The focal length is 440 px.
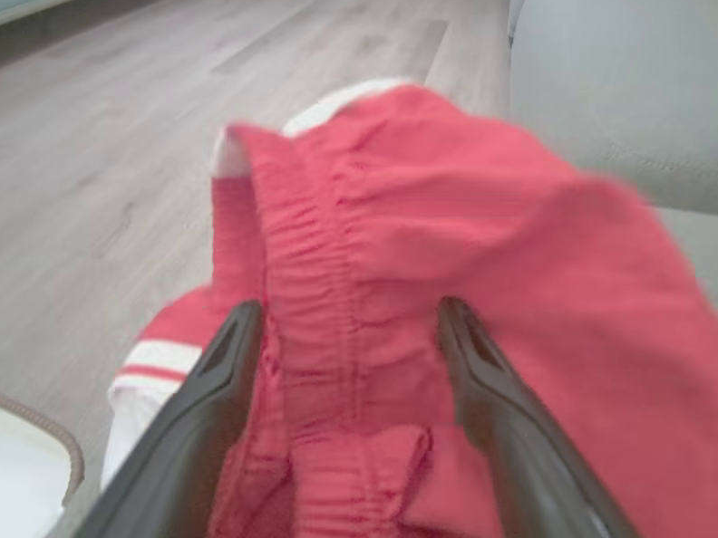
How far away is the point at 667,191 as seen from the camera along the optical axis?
1.449ft

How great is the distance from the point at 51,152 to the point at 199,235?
58.8 cm

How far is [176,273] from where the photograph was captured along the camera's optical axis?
805 mm

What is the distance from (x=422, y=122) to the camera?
4.70 inches

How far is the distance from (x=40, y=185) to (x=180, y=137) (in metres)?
0.36

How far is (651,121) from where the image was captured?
18.41 inches

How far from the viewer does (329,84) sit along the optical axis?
1453 mm

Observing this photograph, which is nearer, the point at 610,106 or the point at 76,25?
the point at 610,106

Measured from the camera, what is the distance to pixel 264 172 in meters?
0.10

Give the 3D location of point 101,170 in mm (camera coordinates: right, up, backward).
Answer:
(-621, 239, -1051)

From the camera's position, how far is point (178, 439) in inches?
2.69

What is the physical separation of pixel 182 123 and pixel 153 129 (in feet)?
0.26

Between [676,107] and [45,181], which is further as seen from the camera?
[45,181]

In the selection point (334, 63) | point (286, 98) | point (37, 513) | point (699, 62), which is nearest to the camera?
point (37, 513)

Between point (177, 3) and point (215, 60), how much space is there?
0.99m

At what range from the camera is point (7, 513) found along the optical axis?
1.201 ft

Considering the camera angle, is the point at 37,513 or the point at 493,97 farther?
the point at 493,97

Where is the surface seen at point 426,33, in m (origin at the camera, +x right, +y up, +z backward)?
(0.286, 1.004, -1.891)

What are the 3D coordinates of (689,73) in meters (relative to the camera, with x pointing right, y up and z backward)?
(0.403, 0.239, -0.539)

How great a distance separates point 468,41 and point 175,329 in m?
1.98

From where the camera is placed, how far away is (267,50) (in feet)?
5.63

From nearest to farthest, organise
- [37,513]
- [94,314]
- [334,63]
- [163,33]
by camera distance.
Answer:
[37,513], [94,314], [334,63], [163,33]

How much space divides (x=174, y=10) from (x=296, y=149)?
256.0 centimetres
